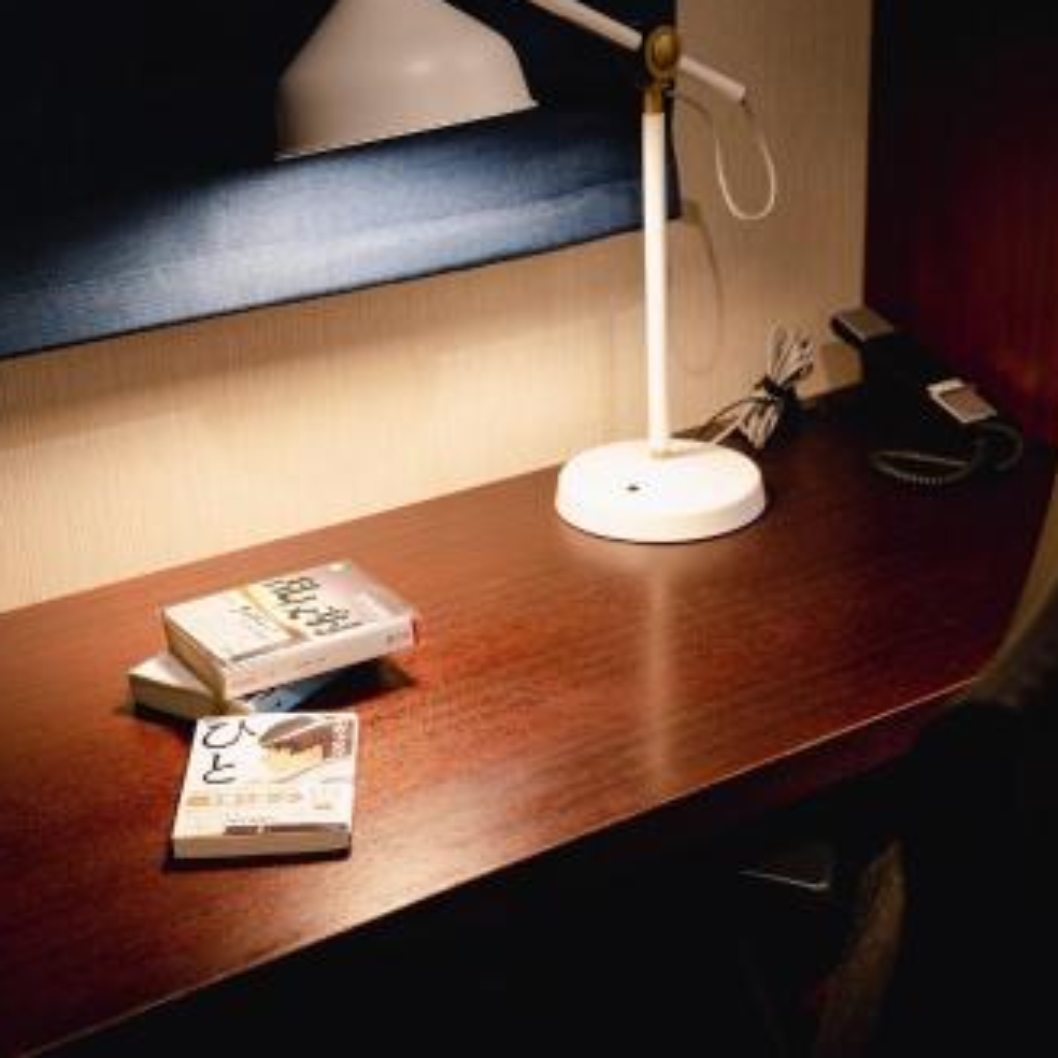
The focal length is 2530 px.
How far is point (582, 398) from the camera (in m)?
1.924
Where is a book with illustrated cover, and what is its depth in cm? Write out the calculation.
Position in the image: (288, 627)
Opposite edges: (169, 646), (411, 608)
Size in the image = sqrt((411 - 169)^2 + (646 - 608)^2) = 245 px
Physical size ≈ 15.1 cm
Depth = focal length * physical size / size in the image = 2530 * 15.1 / 245 = 155.9 cm
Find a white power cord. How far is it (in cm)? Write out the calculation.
Position in the image: (720, 162)
Opposite edges: (682, 91), (766, 217)
Size in the image = sqrt((766 - 682)^2 + (217 - 91)^2) = 151 px
Physical size ≈ 11.3 cm
Depth = focal length * physical size / size in the image = 2530 * 11.3 / 151 = 189.3 cm
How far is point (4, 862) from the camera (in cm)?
142.4
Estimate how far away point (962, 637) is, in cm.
161.5
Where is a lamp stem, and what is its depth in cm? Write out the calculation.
Position in the image: (656, 275)
Opposite edges: (649, 91), (659, 456)
Size in the image = sqrt((659 - 649)^2 + (456 - 91)^2) = 365 px
Physical size ≈ 25.3 cm
Depth = focal length * physical size / size in the image = 2530 * 25.3 / 365 = 175.4 cm
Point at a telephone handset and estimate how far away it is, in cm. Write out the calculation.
Position in the image: (927, 408)
Opposite edges: (843, 314), (982, 469)
Size in the image = sqrt((982 - 843)^2 + (469 - 314)^2) = 208 px
Physical size ≈ 15.9 cm
Depth = focal length * physical size / size in the image = 2530 * 15.9 / 208 = 193.4 cm
